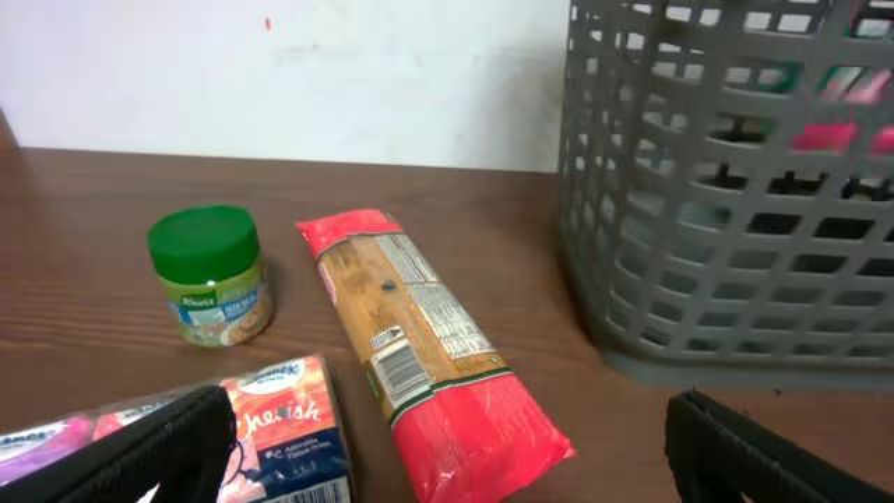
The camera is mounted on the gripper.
If someone blew on the long multicoloured tissue pack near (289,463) from the side facing away from the middle of the photo, which way would it drift in the image, left or right? Return JSON.
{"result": "right"}
A card covers exactly one half of the image, left or right. Which half must it be if the long multicoloured tissue pack is hidden? Return JSON.
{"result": "left"}
